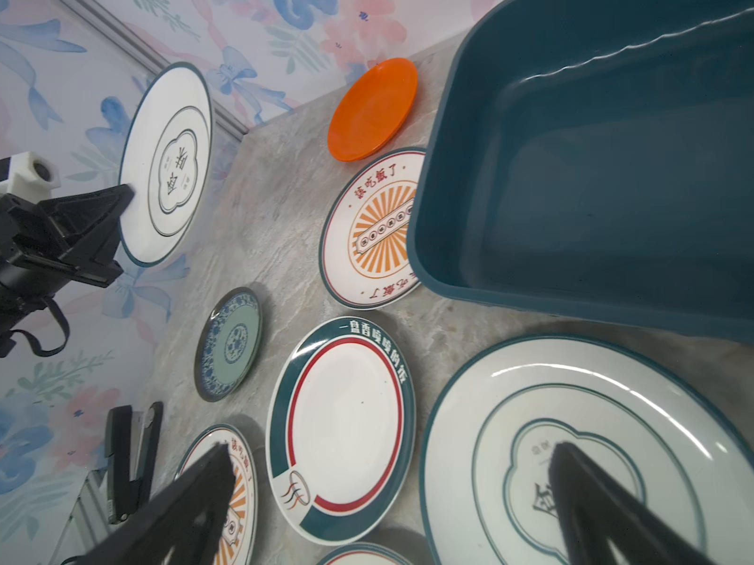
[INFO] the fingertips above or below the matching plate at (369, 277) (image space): Below
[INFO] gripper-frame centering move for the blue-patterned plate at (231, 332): 23.7 centimeters to the left / 18.4 centimeters down
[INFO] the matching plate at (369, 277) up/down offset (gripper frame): 6.5 centimeters down
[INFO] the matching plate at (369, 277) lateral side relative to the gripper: Left
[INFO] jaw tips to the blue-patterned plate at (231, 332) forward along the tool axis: 32.6 centimeters
